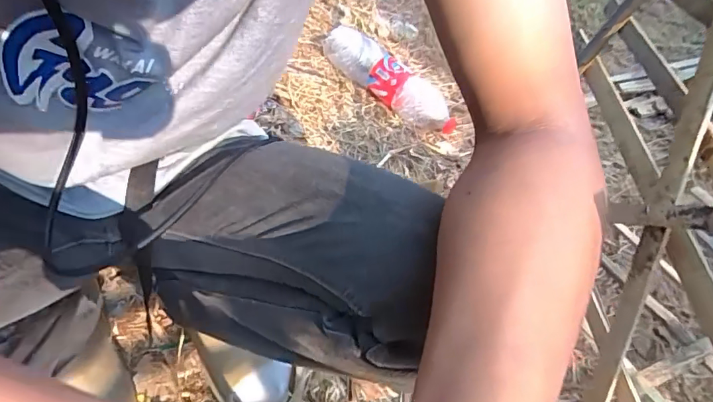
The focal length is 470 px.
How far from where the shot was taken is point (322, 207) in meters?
0.33

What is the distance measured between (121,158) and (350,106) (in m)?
0.63

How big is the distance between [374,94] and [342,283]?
69.1 centimetres

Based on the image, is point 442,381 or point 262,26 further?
point 262,26

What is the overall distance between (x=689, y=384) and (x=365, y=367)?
0.53m

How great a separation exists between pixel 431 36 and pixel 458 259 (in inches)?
42.77

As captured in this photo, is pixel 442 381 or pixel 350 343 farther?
pixel 350 343

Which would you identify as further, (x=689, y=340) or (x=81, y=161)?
(x=689, y=340)

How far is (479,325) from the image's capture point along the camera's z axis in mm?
175

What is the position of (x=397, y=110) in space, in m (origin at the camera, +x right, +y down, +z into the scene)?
(0.082, -0.178, 0.930)

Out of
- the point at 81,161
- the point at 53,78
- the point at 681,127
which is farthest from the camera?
the point at 681,127

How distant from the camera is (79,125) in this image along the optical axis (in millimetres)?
301

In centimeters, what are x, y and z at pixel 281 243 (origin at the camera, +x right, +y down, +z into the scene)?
(-5.4, 3.0, 33.9)

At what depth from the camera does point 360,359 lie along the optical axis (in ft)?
0.96

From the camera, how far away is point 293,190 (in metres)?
0.36

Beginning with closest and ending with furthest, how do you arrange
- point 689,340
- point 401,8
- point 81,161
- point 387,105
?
point 81,161 → point 689,340 → point 387,105 → point 401,8

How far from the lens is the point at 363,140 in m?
0.85

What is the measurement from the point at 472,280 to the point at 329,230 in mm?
140

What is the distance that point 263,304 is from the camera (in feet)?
1.24

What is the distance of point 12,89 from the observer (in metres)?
0.26

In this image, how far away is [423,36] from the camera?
1.20 m

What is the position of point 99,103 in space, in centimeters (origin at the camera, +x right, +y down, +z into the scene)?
(-15.8, -6.0, 29.0)

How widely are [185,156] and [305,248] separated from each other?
0.18 metres
